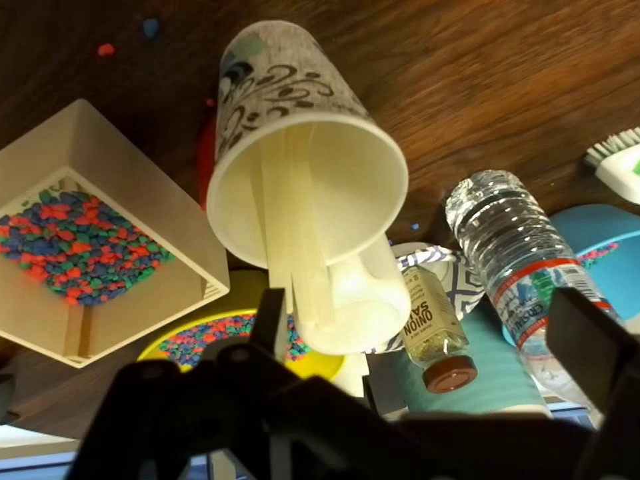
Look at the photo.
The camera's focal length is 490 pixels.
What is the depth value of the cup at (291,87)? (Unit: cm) 20.6 centimetres
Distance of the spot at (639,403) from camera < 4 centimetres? no
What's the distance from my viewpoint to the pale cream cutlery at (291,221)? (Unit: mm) 216 millimetres
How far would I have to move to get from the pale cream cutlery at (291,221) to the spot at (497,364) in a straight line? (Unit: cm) 32.2 centimetres
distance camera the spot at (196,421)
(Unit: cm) 11.2 centimetres
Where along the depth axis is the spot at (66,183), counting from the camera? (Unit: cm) 31.5 centimetres
